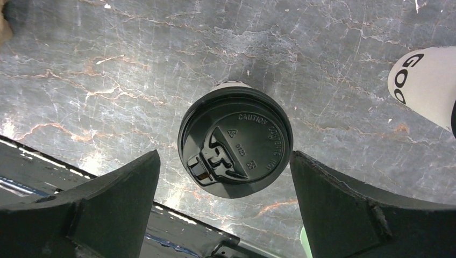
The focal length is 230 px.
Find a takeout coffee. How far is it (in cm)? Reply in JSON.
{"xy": [235, 142], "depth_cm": 16.6}
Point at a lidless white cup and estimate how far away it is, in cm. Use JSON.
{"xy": [427, 86], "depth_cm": 20.7}
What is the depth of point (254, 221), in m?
0.355
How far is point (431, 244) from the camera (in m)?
0.051
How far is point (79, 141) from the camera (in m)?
0.298
